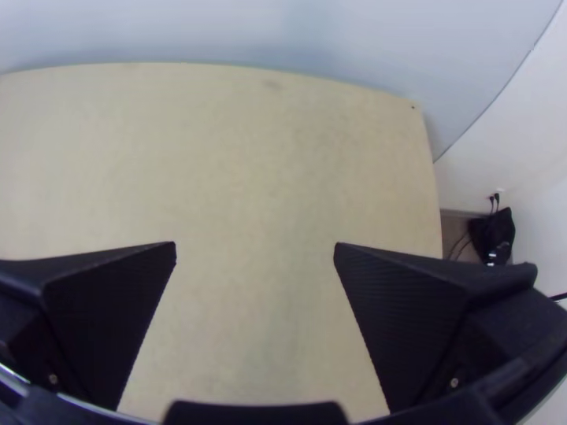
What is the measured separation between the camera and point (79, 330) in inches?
1.83

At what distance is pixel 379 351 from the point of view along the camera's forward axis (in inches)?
3.08

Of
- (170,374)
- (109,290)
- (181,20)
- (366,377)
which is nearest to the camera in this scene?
(109,290)

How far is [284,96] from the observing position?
0.45 meters

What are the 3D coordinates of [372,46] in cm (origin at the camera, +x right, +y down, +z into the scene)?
(19.2, -32.8, 45.4)

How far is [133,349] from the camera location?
7.1 cm

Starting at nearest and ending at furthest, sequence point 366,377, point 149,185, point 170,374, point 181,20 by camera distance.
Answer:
point 170,374, point 366,377, point 149,185, point 181,20

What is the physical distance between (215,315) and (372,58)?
55.4 centimetres

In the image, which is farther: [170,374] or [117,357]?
[170,374]

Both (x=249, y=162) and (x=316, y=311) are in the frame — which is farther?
(x=249, y=162)

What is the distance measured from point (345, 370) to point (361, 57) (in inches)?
22.26

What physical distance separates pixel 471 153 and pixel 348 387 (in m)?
0.84

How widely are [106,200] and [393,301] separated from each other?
40.7 cm

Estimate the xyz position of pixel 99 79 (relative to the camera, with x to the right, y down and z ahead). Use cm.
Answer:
(-38.1, -26.9, 41.7)

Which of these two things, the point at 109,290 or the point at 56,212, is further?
the point at 56,212

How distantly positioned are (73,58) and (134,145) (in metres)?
0.41

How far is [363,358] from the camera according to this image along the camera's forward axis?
32.4 centimetres

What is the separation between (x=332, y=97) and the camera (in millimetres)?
457

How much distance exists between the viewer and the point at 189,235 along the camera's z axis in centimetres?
35.0

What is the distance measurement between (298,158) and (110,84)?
1.325 ft

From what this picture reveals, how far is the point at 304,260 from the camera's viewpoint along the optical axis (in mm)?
359

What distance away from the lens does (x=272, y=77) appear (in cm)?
45.8

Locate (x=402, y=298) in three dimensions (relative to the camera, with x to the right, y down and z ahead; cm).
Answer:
(3.4, 2.5, 6.9)
